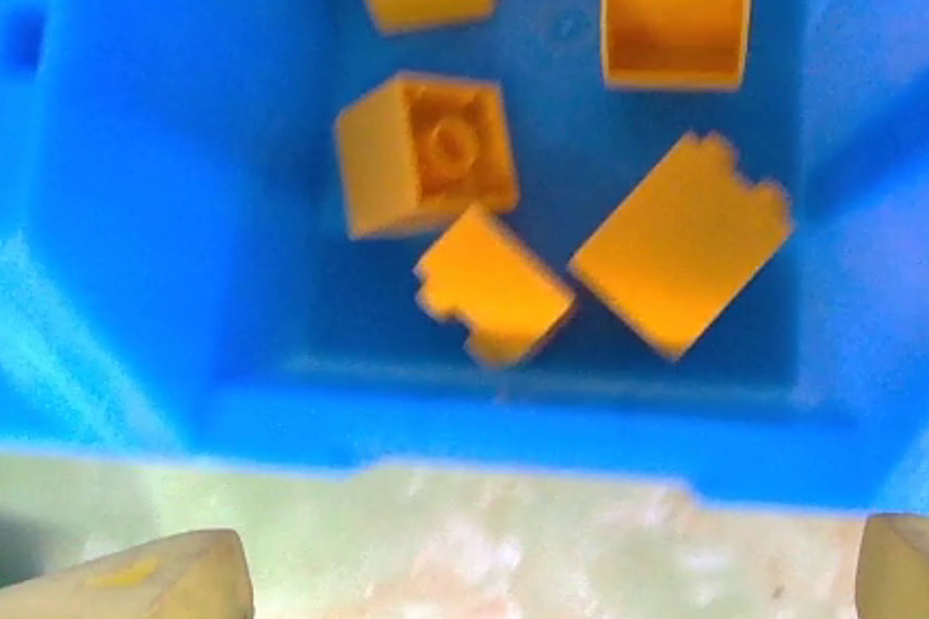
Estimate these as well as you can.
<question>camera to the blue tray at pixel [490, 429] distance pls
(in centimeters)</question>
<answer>16.3</answer>
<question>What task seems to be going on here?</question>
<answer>A gripper seems to be picking up or placing toy blocks at a bin.</answer>
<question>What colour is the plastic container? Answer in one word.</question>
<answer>Blue</answer>
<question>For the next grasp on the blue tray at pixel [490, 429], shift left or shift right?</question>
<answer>left</answer>
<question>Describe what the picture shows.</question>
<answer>Several yellow-orange toy building blocks lie in a blue plastic bin on a mottled pale surface, with two gripper fingertips at the bottom edge.</answer>
